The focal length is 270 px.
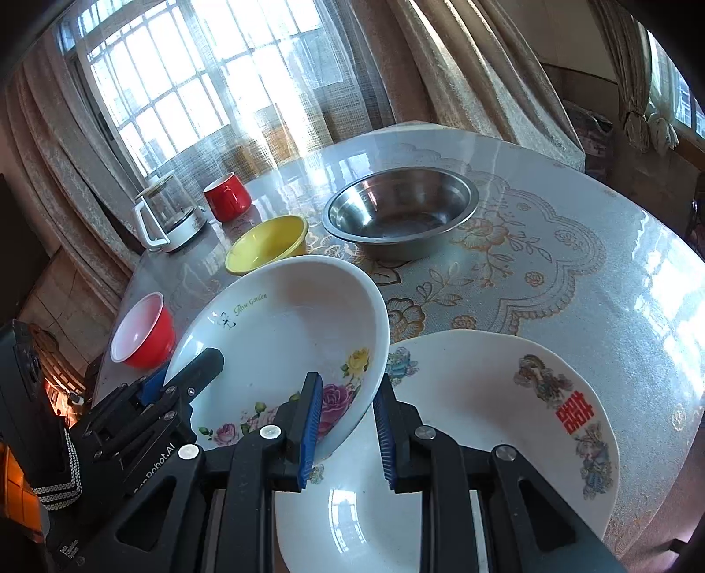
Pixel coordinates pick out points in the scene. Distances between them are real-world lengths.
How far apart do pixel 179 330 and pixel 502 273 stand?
0.405m

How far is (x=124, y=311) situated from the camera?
0.443 m

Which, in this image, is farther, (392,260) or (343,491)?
(392,260)

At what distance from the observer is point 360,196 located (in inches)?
12.68

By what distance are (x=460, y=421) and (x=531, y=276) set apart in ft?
0.542

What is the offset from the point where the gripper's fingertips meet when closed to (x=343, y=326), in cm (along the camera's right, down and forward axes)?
(-0.3, -2.5, 2.2)

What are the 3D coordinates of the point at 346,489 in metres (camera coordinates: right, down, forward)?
(0.000, 0.108, 0.133)

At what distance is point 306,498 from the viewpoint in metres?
0.125

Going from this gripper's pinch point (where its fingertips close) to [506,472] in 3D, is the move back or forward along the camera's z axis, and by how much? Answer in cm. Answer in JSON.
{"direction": "back", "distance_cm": 7.4}

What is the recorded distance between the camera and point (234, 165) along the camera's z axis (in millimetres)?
901

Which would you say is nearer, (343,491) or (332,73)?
(343,491)

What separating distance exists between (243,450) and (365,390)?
5.2 cm

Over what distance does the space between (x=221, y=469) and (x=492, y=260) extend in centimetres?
27.8

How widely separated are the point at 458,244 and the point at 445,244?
0.015 m

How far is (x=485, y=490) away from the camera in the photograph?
60 millimetres

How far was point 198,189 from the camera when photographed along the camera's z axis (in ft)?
2.769

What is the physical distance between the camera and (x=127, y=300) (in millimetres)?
473

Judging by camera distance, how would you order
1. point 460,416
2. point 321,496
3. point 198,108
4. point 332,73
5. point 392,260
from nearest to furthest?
point 321,496 < point 460,416 < point 392,260 < point 332,73 < point 198,108

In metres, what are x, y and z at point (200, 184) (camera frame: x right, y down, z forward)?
(-0.557, -0.462, 0.839)

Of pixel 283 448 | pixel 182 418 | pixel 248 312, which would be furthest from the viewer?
pixel 248 312

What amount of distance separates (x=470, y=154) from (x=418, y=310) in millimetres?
405

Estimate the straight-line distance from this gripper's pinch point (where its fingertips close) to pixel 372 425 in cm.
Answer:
4.4

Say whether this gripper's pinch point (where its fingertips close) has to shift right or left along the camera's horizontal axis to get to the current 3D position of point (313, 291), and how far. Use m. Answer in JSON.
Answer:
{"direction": "left", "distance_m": 0.022}

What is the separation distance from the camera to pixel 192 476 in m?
0.055

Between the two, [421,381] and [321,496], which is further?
[421,381]

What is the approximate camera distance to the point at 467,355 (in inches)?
6.07

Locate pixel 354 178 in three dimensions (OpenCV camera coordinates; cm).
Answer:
(1.4, -24.6, 47.8)
